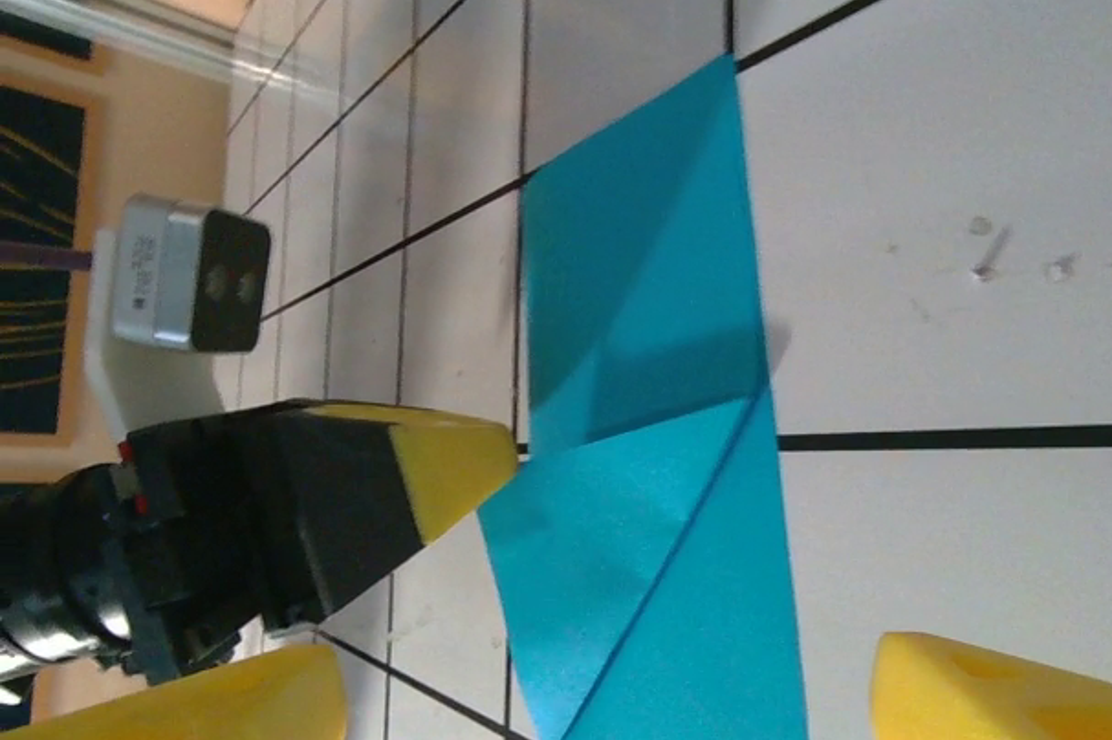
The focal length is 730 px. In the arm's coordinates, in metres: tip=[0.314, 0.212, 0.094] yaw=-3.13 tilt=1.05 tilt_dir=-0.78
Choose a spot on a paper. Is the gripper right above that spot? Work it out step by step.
Paper: at (642, 559)
Going straight down, the gripper lands at: (923, 630)
Error right in the image ≈ -0.079 m
Error up in the image ≈ 0.015 m
Image right, in the arm's axes = (cos(yaw), sin(yaw)) = (cos(-3.13), sin(-3.13)) = (-1.000, -0.012)
Image up, in the arm's axes = (-sin(yaw), cos(yaw)) = (0.012, -1.000)
Move = error right × image right + error up × image up = -0.079 × (-1.000, -0.012) + 0.015 × (0.012, -1.000) = (0.079, -0.014) m
Target = tip + move = (0.314, 0.212) + (0.079, -0.014) = (0.393, 0.198) m
Distance to move = √(0.079² + (-0.014)²) = 0.080 m
Lined up (within 0.02 m)? 0.080 ≥ 0.02, so no
